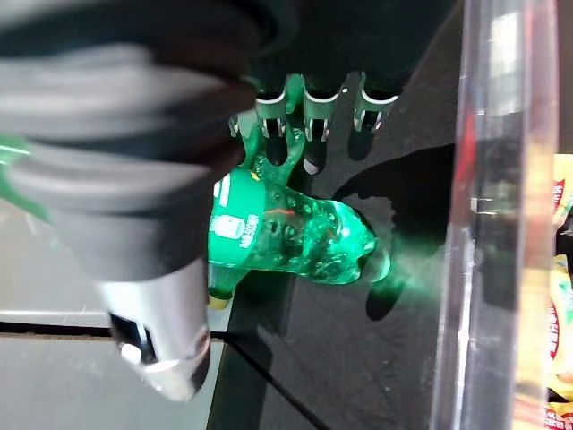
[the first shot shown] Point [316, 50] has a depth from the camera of 8 centimeters.
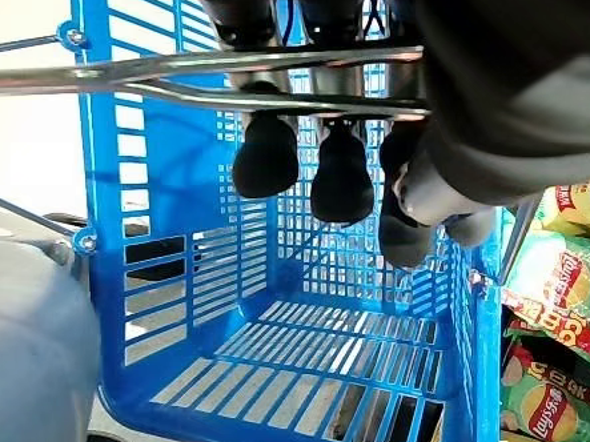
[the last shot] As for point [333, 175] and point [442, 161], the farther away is point [333, 175].
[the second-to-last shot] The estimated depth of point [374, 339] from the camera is 26 centimeters.
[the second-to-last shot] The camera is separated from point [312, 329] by 32 centimeters.
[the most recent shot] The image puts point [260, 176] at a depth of 12 centimeters.
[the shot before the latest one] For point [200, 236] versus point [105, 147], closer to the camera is point [105, 147].
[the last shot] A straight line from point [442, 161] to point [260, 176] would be 6 centimeters long.
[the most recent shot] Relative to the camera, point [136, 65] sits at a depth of 12 centimeters.
